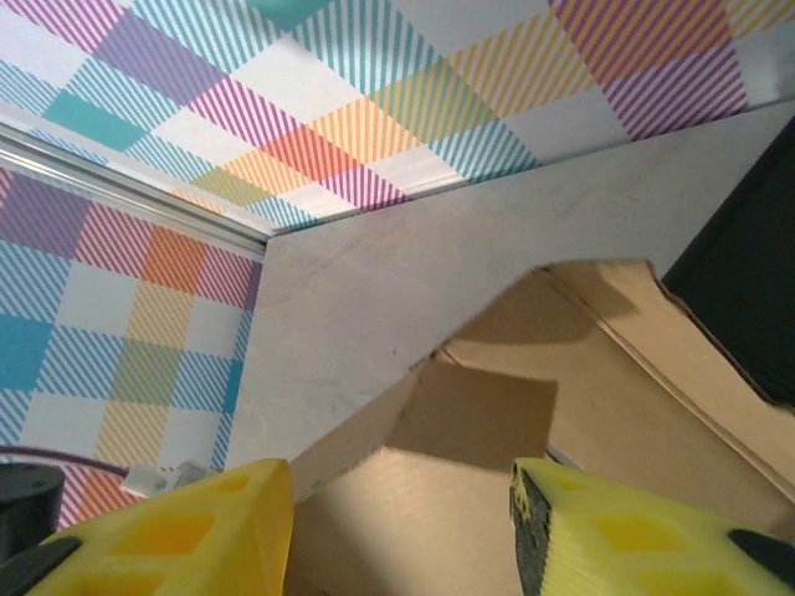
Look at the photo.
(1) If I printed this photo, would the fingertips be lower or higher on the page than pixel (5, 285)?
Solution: lower
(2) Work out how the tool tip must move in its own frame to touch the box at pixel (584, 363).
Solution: 2.7 in to the right; 1.0 in down; 3.1 in forward
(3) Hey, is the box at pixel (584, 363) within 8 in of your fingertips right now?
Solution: yes
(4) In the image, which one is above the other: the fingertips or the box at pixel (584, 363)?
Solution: the box at pixel (584, 363)
